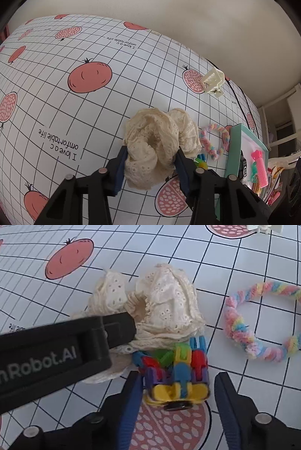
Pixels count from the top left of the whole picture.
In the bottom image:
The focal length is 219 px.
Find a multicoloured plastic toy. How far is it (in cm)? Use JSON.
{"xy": [175, 371], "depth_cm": 11.3}
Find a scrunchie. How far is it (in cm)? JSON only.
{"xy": [165, 297], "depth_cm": 12.8}
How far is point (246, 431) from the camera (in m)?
0.072
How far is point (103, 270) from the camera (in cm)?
21.1
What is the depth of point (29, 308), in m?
0.209
